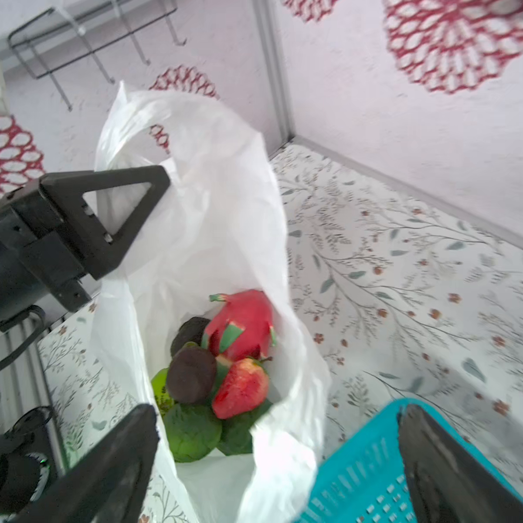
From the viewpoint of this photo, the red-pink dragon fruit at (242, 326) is 39 centimetres away.
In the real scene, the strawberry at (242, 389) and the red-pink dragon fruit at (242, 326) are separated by 8 centimetres, point to point.
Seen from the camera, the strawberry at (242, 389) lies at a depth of 34 centimetres.
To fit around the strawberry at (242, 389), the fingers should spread 5 centimetres.
